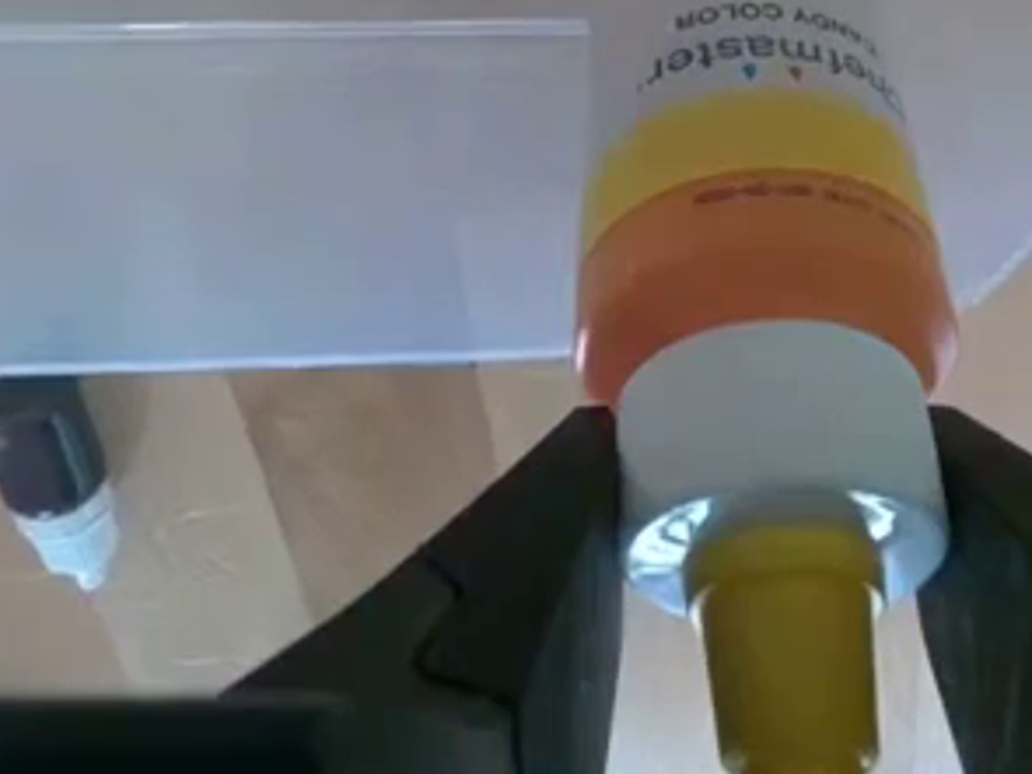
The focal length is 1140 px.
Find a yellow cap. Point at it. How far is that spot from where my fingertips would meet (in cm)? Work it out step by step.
Where the fingertips would meet: at (746, 468), depth ≈ 10.9 cm
Yellow cap: at (781, 583), depth ≈ 8.3 cm
Forward = object depth - fingertip depth = 8.3 - 10.9 = -2.6 cm
Right of the fingertips ≈ 0.0 cm
Down from the fingertips ≈ 0.4 cm
Total distance = √(forward² + right² + down²) = √((-2.6)² + 0.0² + 0.4²) = 2.6 cm
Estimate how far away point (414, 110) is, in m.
0.194
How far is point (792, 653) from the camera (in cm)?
8.1
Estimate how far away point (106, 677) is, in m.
0.259
